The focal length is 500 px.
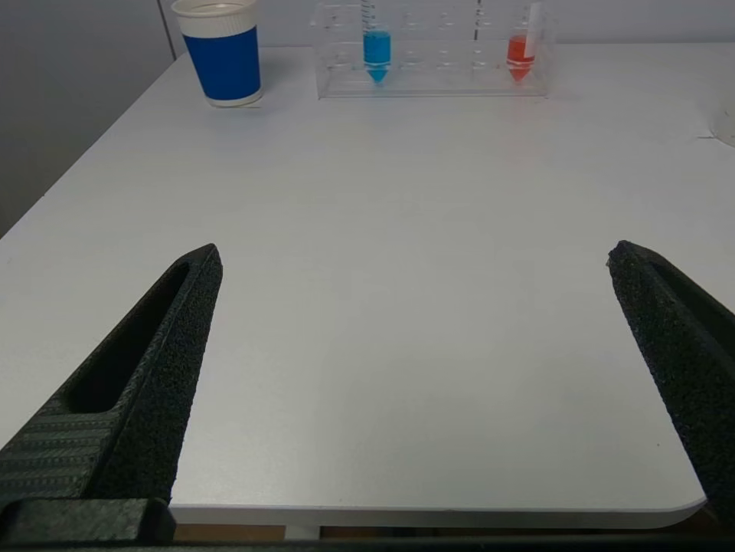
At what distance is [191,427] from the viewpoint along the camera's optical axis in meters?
0.236

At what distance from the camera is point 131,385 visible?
8.0 cm

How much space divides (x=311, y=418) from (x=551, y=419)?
11.3 centimetres

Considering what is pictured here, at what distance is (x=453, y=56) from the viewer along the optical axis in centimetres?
54.3

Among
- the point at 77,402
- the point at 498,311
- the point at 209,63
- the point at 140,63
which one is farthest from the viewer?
the point at 140,63

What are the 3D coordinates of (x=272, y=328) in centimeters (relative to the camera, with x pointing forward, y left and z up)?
(28.0, 5.3, -3.0)

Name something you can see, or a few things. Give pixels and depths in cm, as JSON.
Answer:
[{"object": "table", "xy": [395, 231], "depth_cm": 34.2}]

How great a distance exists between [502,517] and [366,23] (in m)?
0.470

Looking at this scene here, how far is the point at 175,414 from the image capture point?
0.092m

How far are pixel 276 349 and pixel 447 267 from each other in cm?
11.7

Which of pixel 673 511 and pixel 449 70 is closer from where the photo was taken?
pixel 673 511

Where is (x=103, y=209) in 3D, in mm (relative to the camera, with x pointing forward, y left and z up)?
(377, 199, 50)

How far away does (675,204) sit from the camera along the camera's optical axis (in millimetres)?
351

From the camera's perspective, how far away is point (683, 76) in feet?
1.740

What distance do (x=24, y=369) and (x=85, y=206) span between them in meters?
0.156

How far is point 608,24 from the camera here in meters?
0.617

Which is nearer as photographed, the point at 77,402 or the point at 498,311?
the point at 77,402

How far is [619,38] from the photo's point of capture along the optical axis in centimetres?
62.6
